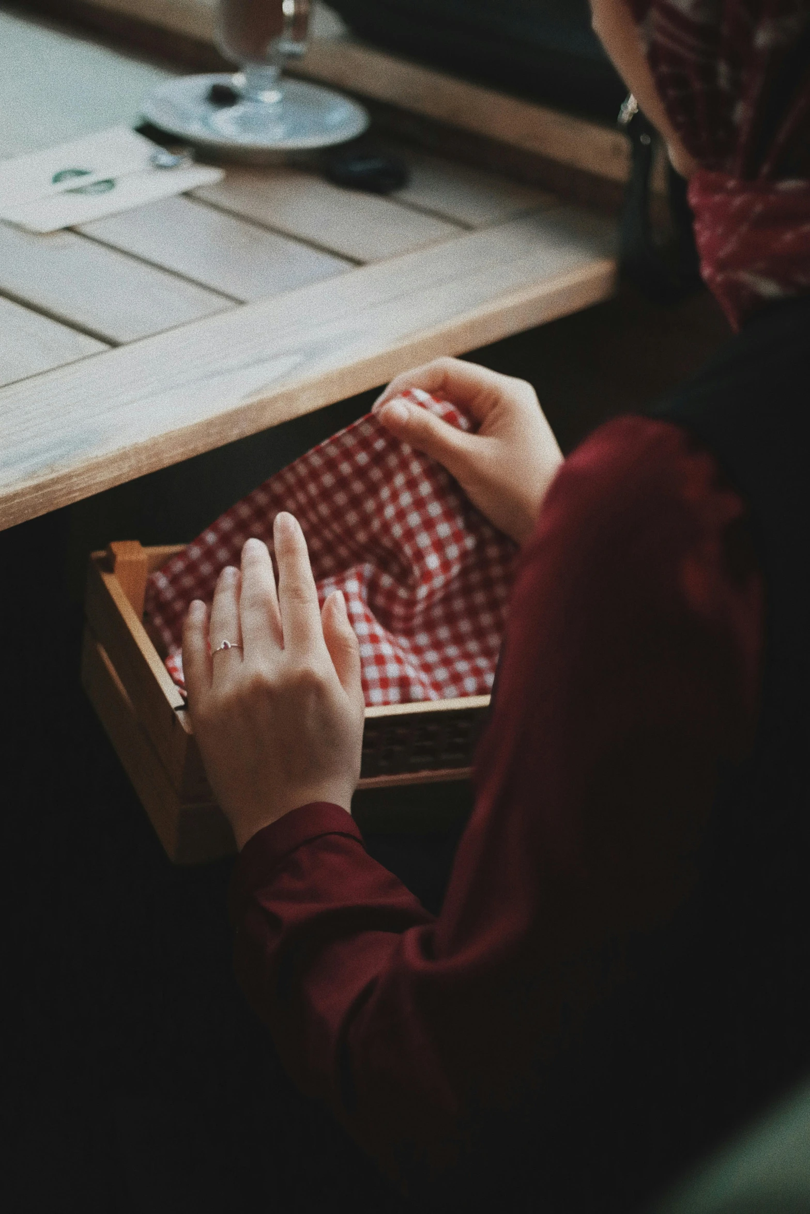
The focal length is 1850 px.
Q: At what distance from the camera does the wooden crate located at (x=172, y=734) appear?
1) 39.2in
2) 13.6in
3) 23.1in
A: 1
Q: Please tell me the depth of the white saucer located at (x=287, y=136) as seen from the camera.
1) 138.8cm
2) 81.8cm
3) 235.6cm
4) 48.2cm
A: 1
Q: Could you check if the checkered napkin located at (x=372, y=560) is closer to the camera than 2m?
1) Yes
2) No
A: 1
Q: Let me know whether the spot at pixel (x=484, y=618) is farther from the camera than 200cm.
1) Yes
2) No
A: 2
